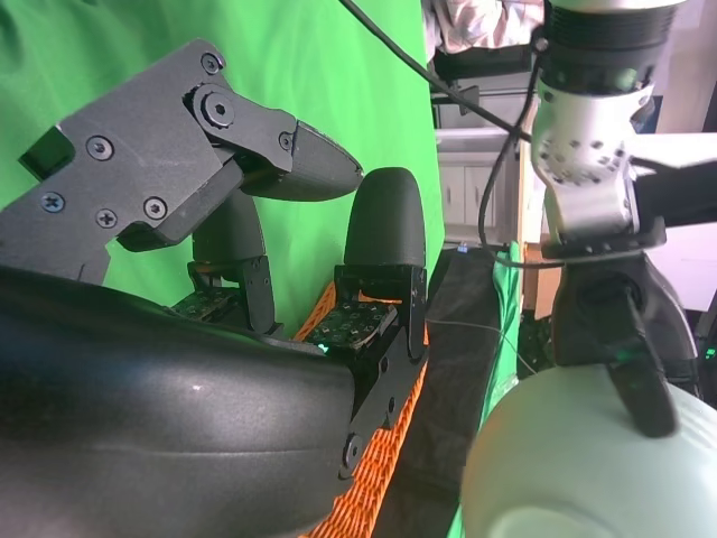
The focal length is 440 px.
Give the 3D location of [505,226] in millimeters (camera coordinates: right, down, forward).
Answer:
(719, -208, 2204)

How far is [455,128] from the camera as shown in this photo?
7.268 ft

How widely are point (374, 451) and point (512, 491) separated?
23.6 centimetres

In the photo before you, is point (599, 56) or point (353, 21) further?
point (353, 21)

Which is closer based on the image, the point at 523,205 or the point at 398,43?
the point at 398,43

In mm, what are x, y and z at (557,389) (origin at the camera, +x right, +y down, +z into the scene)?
(127, 80, 285)

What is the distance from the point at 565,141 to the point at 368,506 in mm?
363

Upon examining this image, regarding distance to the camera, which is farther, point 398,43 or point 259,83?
point 398,43

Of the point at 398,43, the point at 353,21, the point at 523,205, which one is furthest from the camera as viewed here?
the point at 523,205

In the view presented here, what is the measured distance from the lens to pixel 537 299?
230.4cm

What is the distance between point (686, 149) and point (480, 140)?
95.0 cm

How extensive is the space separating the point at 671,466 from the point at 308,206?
0.339 metres

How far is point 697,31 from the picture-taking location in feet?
12.486

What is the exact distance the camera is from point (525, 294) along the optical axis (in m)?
2.334

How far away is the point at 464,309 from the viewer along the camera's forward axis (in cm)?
122.2

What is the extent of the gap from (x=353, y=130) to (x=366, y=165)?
2.00 inches

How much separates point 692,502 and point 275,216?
33.3 cm

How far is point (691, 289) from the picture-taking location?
2.412 metres

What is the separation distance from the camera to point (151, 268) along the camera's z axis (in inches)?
10.29

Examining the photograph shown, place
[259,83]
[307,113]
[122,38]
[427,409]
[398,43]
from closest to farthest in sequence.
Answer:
[122,38]
[259,83]
[307,113]
[398,43]
[427,409]

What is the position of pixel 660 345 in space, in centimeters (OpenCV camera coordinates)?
(19.9, 5.2, 28.9)

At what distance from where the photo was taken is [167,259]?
271 mm

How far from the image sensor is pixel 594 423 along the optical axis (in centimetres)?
25.2
